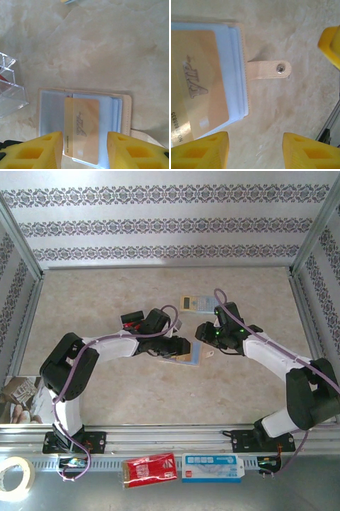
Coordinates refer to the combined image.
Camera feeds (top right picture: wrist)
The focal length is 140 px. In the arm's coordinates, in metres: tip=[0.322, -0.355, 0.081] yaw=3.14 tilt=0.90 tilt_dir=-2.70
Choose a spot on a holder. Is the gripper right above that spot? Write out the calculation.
Holder: pixel (236, 72)
Where the gripper would land: (211, 120)
Error right in the image ≈ 0.028 m
Error up in the image ≈ 0.044 m
Image right, in the arm's axes = (cos(yaw), sin(yaw)) = (cos(3.14), sin(3.14)) = (-1.000, 0.002)
Image up, in the arm's axes = (-sin(yaw), cos(yaw)) = (-0.002, -1.000)
Move = error right × image right + error up × image up = 0.028 × (-1.000, 0.002) + 0.044 × (-0.002, -1.000) = (-0.028, -0.044) m
Target = tip + move = (0.322, -0.355) + (-0.028, -0.044) = (0.294, -0.399) m
Distance to move = √((-0.028)² + (-0.044)²) = 0.052 m
Lined up (within 0.02 m)? 0.052 ≥ 0.02, so no
